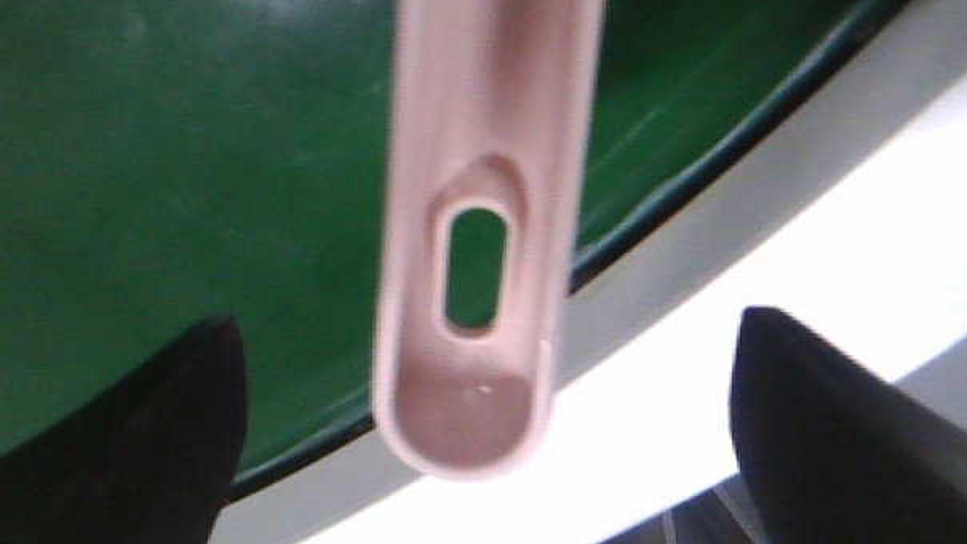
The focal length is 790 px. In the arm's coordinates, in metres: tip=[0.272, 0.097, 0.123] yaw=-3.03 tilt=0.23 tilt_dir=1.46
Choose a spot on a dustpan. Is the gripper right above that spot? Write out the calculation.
Dustpan: at (488, 60)
Where the gripper would land: (495, 275)
Error right in the picture ≈ -0.003 m
Error up in the picture ≈ 0.035 m
Picture right, in the arm's axes = (cos(yaw), sin(yaw)) = (cos(-3.03), sin(-3.03)) = (-0.994, -0.111)
Picture up, in the arm's axes = (-sin(yaw), cos(yaw)) = (0.111, -0.994)
Move = error right × picture right + error up × picture up = -0.003 × (-0.994, -0.111) + 0.035 × (0.111, -0.994) = (0.007, -0.034) m
Target = tip + move = (0.272, 0.097) + (0.007, -0.034) = (0.279, 0.063) m
Length of the move = √(0.007² + (-0.034)²) = 0.035 m
Lined up (within 0.02 m)? 0.035 ≥ 0.02, so no
